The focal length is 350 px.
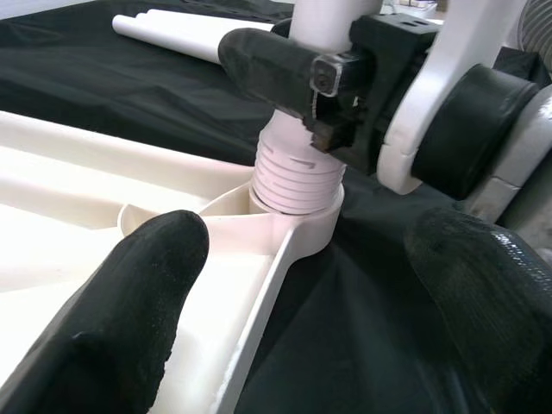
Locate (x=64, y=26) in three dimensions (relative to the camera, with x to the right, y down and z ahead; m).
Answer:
(-0.289, -0.232, 0.454)

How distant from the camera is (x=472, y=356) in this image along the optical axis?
0.070 meters

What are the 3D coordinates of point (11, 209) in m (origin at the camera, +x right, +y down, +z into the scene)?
(-0.176, 0.005, 0.221)

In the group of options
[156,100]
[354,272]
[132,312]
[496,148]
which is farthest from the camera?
[156,100]

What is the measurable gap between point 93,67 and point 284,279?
33.5cm

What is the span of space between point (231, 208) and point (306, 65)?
9.7 centimetres

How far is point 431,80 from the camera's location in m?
0.109

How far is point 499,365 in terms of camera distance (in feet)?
0.210

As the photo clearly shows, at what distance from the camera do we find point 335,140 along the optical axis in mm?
138

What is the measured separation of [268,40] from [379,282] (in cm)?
13.7

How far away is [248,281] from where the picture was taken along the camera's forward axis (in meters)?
0.184

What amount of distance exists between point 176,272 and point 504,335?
6.7 centimetres

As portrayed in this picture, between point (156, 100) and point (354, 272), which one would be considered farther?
point (156, 100)

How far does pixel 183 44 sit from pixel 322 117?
0.349 meters

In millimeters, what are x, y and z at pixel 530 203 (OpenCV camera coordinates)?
(78, 0, 108)

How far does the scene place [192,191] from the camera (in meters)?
0.244

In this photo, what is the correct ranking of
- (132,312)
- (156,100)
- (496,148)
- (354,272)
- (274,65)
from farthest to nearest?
(156,100) > (354,272) > (274,65) > (496,148) > (132,312)

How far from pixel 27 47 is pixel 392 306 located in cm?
47.9

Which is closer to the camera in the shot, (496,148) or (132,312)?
(132,312)

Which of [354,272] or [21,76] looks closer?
[354,272]

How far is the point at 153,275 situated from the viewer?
2.72 inches

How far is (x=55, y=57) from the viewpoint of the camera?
388 mm

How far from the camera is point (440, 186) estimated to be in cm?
12.2
